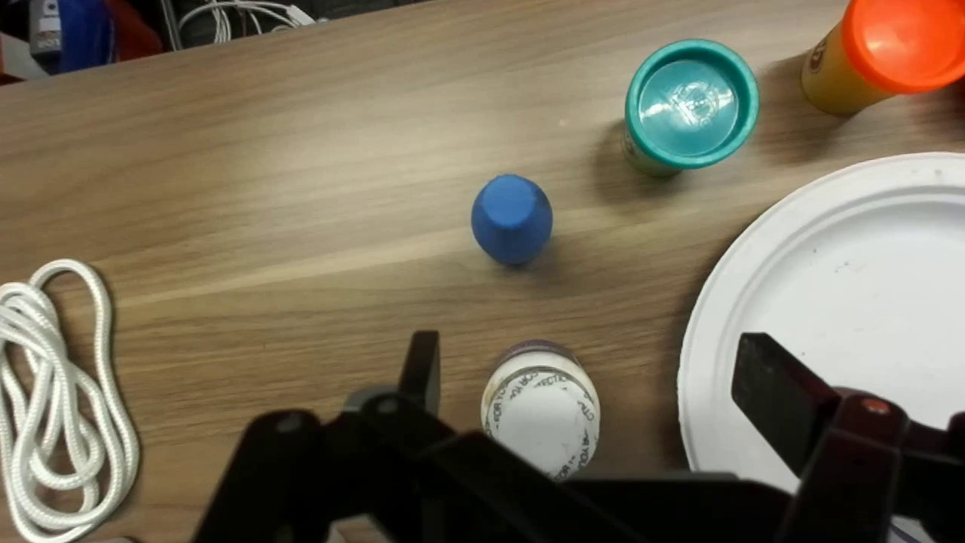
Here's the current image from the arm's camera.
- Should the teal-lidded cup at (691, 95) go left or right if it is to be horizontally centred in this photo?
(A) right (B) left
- (B) left
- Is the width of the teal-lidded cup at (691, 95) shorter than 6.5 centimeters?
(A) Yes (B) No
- (A) Yes
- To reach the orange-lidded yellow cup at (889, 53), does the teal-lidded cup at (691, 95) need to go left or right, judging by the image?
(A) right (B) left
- (A) right
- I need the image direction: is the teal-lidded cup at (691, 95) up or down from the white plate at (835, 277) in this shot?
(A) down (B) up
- (B) up
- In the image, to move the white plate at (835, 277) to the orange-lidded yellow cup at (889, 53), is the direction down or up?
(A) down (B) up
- (B) up
